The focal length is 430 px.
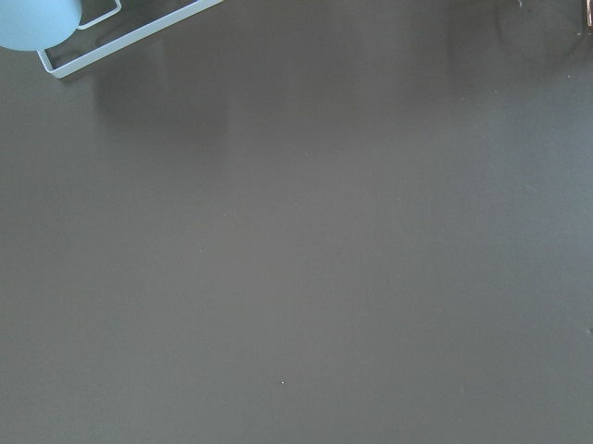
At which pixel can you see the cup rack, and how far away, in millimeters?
(65, 58), 392 millimeters

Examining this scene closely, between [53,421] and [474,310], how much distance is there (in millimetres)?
389

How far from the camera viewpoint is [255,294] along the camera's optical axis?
38.6 cm

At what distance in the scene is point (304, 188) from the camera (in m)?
0.389

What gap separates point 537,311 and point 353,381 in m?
0.175

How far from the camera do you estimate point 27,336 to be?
0.387 meters

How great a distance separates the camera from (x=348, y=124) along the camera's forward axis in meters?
0.390

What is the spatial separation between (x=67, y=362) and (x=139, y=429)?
8.9 centimetres

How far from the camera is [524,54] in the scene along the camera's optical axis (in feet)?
1.280

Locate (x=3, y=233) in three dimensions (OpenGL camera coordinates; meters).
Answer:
(-0.267, -0.008, -0.391)

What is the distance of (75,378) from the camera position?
1.262ft

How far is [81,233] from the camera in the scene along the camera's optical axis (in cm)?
39.0

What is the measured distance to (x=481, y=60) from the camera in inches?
15.38

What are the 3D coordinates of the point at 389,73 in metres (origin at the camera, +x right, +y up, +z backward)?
(0.084, 0.137, -0.391)

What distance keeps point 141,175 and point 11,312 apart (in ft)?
0.559
